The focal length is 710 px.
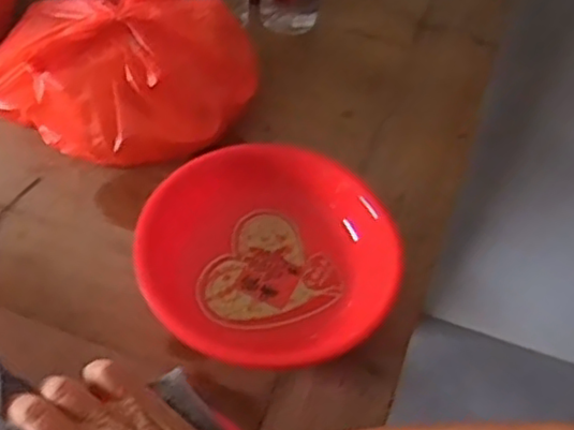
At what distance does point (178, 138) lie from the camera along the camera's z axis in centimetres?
59.5

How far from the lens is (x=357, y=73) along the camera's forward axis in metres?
0.751

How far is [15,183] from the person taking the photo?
57.7 centimetres

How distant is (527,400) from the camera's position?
4.760 feet

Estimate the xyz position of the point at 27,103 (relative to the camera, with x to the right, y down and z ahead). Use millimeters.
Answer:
(-209, -89, 572)

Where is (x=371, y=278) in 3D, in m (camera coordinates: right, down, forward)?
(0.062, 0.047, 0.524)

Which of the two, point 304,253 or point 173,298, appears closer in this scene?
point 173,298

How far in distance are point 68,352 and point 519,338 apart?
4.249 feet

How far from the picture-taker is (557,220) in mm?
1363

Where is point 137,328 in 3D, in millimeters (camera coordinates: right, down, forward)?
(-110, 84, 515)

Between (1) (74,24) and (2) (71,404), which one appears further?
(1) (74,24)

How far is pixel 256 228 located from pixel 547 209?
3.072ft

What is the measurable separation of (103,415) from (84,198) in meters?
0.221

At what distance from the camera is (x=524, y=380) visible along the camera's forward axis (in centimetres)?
146.2

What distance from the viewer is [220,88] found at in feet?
1.987

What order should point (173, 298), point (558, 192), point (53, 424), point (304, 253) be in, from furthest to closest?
1. point (558, 192)
2. point (304, 253)
3. point (173, 298)
4. point (53, 424)

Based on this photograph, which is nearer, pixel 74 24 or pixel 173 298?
pixel 173 298

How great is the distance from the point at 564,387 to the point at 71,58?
4.105ft

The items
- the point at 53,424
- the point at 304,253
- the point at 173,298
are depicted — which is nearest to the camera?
the point at 53,424

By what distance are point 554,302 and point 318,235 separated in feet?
3.601

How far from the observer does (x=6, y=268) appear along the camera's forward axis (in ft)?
1.749

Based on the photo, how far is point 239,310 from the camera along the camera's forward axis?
20.47 inches

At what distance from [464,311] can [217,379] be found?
117.1 centimetres
